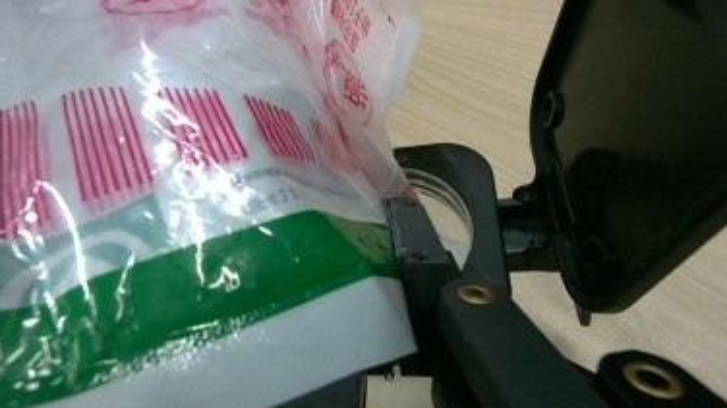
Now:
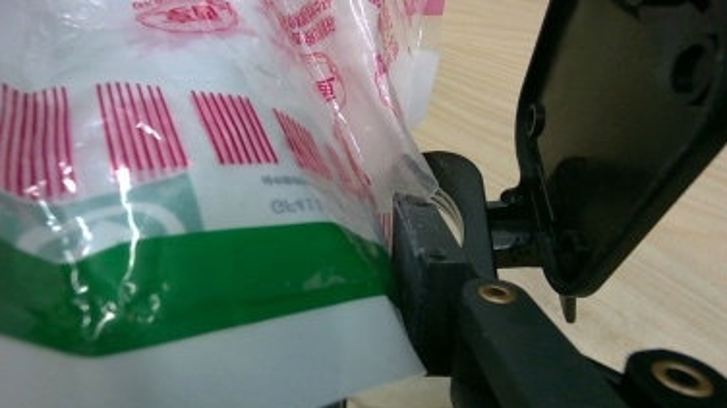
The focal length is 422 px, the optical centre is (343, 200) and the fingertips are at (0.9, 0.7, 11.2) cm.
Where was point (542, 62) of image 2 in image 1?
[562, 45]
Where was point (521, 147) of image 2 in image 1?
[536, 140]
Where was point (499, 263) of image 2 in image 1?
[511, 267]
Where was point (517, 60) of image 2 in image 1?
[528, 44]
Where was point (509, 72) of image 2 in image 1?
[519, 56]
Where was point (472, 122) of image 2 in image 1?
[479, 109]
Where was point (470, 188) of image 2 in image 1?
[479, 184]
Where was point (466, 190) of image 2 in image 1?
[475, 186]
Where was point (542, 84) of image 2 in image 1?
[561, 69]
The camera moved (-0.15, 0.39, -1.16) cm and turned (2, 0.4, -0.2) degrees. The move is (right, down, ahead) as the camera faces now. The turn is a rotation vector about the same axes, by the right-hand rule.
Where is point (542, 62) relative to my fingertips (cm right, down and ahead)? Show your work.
In image 1: (562, 45)
Lens distortion: small
Without the rotation = (562, 45) rotated by (-2, -0.4, 0.2) degrees = (556, 63)
Shift in x = 556 - 542 = 14 px
Pixels from centre = 556 - 343 = 213 px
Depth = (focal length * move right - pixels from centre * move ahead) / shift = (422 * (-0.15) - 213 * (-1.16)) / 14 = (-63.3 - (-247.08)) / 14 = 183.78 / 14 = 13.1 cm
Right of the camera = (x - centre x) * depth / focal length = (542 - 343) * 13.1 / 422 = 6.2 cm
Down from the camera = (y - centre y) * depth / focal length = (62 - 200) * 13.1 / 422 = -4.3 cm
From the fingertips = (right, down, depth) - fingertips = (6.2, -4.3, 13.1) - (0.9, 0.7, 11.2) = (5.3, -5.0, 1.9) cm
Between the fingers? no
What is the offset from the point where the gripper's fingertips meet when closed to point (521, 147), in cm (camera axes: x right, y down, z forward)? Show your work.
In image 1: (536, 140)
Lens distortion: small
Without the rotation = (536, 140) rotated by (-2, -0.4, 0.2) degrees = (532, 156)
Shift in x = 532 - 521 = 11 px
Pixels from centre = 532 - 343 = 189 px
Depth = (focal length * move right - pixels from centre * move ahead) / shift = (422 * (-0.15) - 189 * (-1.16)) / 11 = (-63.3 - (-219.24)) / 11 = 155.94 / 11 = 14.2 cm
Right of the camera = (x - centre x) * depth / focal length = (521 - 343) * 14.2 / 422 = 6.0 cm
Down from the camera = (y - centre y) * depth / focal length = (147 - 200) * 14.2 / 422 = -1.8 cm
From the fingertips = (right, down, depth) - fingertips = (6.0, -1.8, 14.2) - (0.9, 0.7, 11.2) = (5.1, -2.5, 3.0) cm
Between the fingers? no
